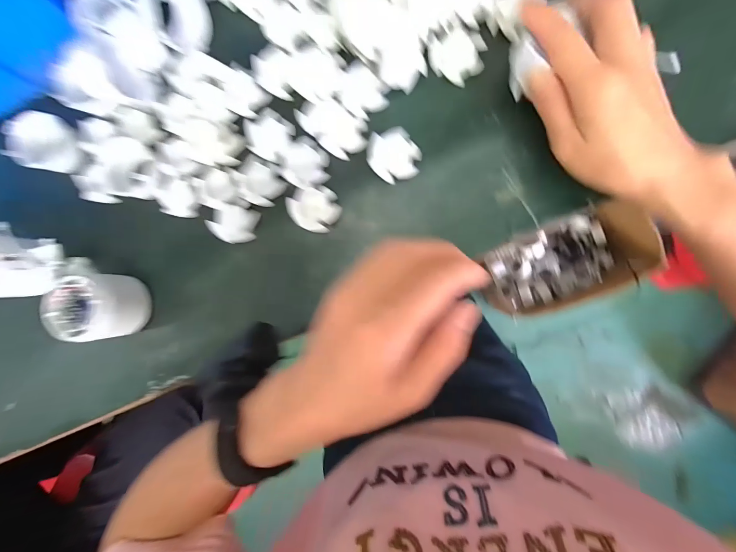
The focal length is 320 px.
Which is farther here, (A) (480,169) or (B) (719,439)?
(B) (719,439)

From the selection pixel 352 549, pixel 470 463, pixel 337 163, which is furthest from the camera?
pixel 337 163

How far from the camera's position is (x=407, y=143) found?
0.894 ft

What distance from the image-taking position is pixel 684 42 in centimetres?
27.1

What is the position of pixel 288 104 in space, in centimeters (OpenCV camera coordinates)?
(-7.5, -16.0, 29.7)

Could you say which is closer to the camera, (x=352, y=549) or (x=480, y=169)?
(x=352, y=549)

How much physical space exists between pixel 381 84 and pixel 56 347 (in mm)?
454

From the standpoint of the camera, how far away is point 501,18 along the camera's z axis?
0.856 feet

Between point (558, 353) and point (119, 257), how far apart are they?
3.387ft

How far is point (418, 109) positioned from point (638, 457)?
1161 mm

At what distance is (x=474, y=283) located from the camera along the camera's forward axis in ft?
0.560

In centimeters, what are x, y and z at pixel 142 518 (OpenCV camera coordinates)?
(-15.8, 17.0, 22.2)

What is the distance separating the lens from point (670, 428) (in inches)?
35.12

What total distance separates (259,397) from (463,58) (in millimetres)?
308

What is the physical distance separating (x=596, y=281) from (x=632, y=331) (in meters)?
0.268

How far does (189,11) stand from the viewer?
304 millimetres

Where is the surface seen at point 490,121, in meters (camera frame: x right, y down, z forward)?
(0.104, -0.131, 0.270)

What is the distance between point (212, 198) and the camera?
0.989ft

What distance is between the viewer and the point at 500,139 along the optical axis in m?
0.266

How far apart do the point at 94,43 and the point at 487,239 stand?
0.384m

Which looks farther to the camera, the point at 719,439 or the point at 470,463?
the point at 719,439

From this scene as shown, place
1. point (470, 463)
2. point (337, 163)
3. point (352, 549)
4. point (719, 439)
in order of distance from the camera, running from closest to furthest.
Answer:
point (352, 549)
point (470, 463)
point (337, 163)
point (719, 439)

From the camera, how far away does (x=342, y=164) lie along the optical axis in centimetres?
29.3
